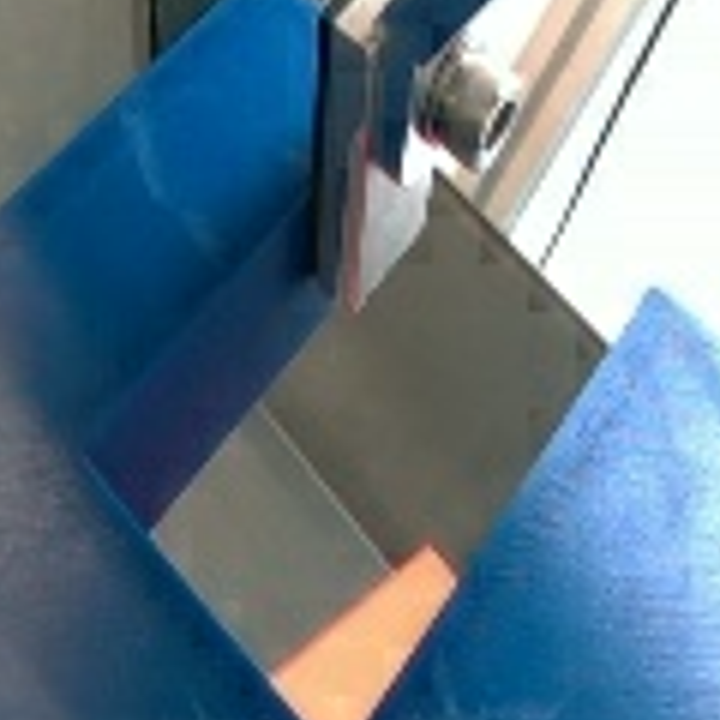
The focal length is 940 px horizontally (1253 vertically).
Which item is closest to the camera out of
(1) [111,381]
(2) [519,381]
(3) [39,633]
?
(3) [39,633]

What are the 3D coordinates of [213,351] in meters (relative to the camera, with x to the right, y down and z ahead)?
(-0.029, -0.001, 0.179)

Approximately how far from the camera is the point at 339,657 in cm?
36.3

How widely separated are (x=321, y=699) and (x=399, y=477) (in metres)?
0.223

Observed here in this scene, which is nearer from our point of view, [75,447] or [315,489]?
[75,447]

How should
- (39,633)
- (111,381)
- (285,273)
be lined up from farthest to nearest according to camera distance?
(285,273), (111,381), (39,633)

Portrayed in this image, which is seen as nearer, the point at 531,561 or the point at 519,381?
the point at 531,561

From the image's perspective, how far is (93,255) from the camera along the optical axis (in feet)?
0.569

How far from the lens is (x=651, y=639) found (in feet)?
0.505

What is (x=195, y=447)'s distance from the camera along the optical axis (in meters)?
0.191

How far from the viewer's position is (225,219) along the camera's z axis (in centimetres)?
18.1

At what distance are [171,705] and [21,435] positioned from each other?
0.045 meters

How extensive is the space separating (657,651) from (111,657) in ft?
0.279

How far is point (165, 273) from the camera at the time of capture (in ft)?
0.569

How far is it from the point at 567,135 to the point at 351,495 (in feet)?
0.704

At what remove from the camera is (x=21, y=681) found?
0.454ft

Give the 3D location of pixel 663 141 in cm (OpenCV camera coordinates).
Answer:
(30.1, -16.6, 99.5)

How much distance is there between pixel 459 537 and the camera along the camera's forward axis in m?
0.544

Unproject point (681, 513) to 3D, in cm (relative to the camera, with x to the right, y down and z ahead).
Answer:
(5.3, 1.9, 16.5)

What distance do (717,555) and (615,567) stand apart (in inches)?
0.67

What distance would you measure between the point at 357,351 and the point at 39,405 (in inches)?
16.23

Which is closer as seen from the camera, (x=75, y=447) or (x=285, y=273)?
(x=75, y=447)

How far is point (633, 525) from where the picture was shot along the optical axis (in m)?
0.163
